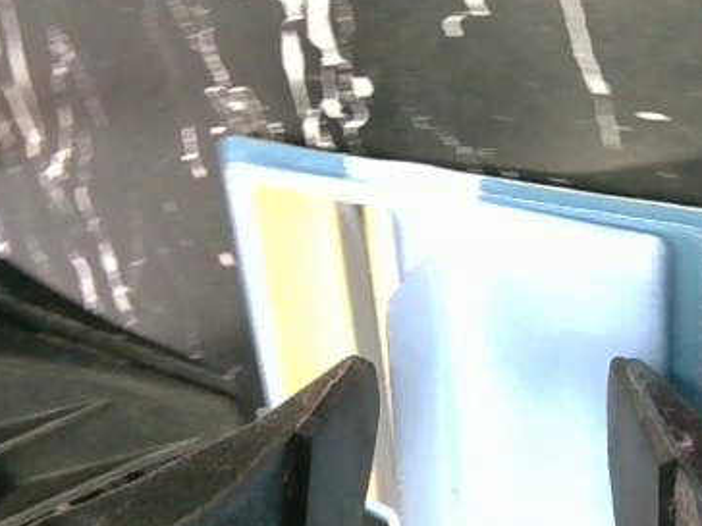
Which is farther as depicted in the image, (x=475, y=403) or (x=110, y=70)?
(x=110, y=70)

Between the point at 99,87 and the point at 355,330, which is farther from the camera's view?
the point at 99,87

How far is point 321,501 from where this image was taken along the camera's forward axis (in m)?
0.110

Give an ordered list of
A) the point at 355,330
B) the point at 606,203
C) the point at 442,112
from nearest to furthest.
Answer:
1. the point at 606,203
2. the point at 442,112
3. the point at 355,330

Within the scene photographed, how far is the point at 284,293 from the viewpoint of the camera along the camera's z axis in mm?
242

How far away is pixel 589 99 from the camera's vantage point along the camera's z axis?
0.486ft

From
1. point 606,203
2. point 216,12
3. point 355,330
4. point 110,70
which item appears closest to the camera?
point 606,203

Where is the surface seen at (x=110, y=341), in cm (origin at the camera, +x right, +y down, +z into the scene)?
(-6.4, 2.2, 24.9)

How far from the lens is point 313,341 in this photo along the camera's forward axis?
238 mm

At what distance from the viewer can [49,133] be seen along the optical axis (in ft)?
1.210

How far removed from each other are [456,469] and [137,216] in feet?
0.556

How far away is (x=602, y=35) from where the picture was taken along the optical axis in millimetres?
142

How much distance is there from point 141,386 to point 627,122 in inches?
6.02

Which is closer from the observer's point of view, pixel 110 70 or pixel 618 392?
pixel 618 392

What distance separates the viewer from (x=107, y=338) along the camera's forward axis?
0.249 meters

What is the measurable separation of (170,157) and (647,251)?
0.607ft

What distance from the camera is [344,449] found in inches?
4.89

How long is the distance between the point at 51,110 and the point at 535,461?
0.840 feet

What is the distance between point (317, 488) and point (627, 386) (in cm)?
4.8

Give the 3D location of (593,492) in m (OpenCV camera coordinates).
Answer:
(0.051, 0.049, 0.172)

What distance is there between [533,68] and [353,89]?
2.23 inches

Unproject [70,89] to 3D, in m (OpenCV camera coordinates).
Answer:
(-0.100, -0.064, 0.336)

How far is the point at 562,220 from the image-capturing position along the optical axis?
158 millimetres
